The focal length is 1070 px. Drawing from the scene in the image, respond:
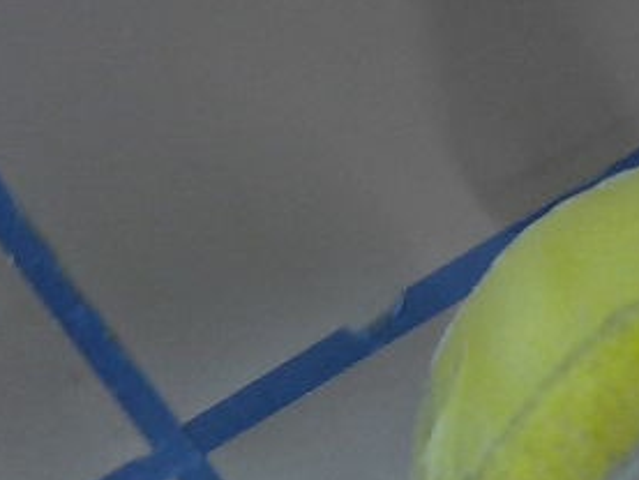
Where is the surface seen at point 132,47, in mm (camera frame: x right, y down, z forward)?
(-43, -45, 252)

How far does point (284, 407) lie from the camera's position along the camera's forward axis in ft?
0.898

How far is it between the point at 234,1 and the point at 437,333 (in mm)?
94

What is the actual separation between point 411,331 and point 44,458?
0.323 feet

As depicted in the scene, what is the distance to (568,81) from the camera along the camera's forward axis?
0.818 ft

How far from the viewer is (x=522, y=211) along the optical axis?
258 mm

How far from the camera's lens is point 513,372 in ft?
0.447

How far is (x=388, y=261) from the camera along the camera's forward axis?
0.862ft

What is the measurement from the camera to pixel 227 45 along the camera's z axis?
25.1 cm

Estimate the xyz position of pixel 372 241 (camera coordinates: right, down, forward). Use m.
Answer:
(0.013, 0.000, 0.262)

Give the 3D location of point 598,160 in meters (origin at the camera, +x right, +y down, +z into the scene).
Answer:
(0.067, -0.019, 0.254)

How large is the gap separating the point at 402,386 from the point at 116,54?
107 mm

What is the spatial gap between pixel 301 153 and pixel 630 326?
143 mm

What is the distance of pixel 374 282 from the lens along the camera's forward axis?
264 millimetres

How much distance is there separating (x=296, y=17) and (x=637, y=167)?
0.292 ft

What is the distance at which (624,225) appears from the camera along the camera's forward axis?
5.73 inches

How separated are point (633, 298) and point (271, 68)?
0.143 meters

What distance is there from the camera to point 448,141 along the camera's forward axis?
254 millimetres
